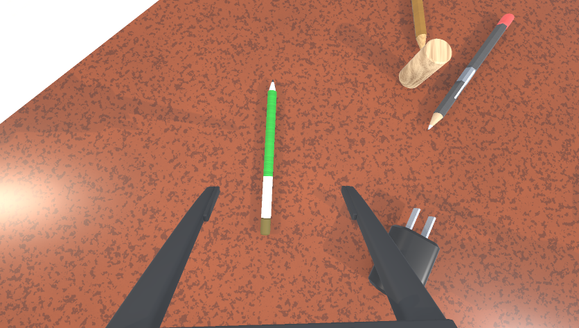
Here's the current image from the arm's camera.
Out of the cylinder seen at 425,63 and the pencil seen at 471,69, closest to the camera is the cylinder.
Looking through the camera, the spot at 469,93 is about 19.5 centimetres away.
Comparing the pen seen at 269,161 with the spot at 255,14, the nearer to the camera is the pen seen at 269,161.
